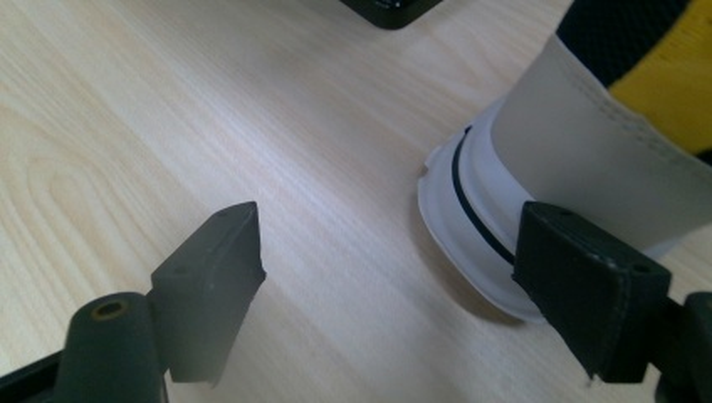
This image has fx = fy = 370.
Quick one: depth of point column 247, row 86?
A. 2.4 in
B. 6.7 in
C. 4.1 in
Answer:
B
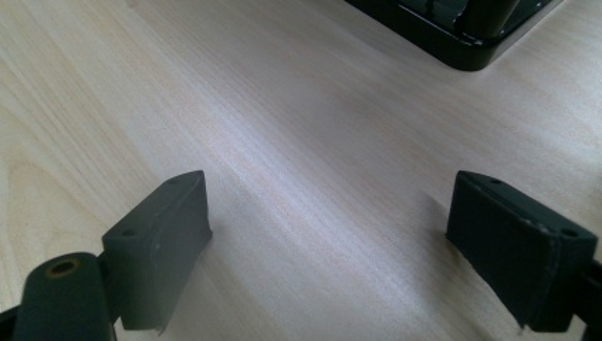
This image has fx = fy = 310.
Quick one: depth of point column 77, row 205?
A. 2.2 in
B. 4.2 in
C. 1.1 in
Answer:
B
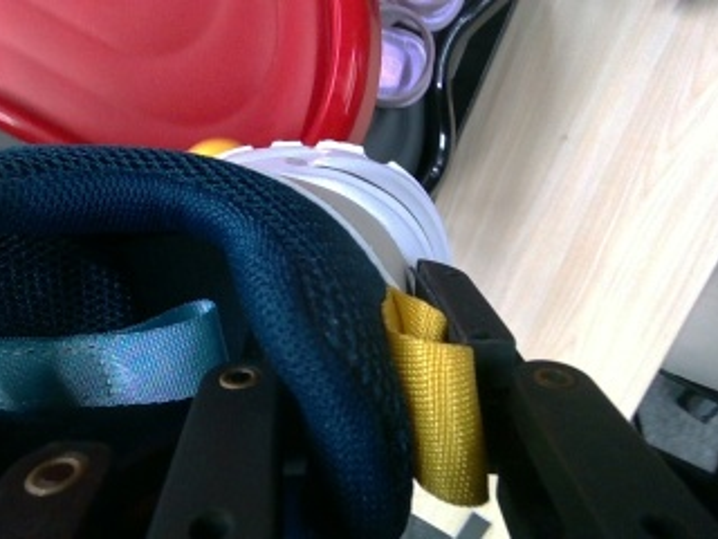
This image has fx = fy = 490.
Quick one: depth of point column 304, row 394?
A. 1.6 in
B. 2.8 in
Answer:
B
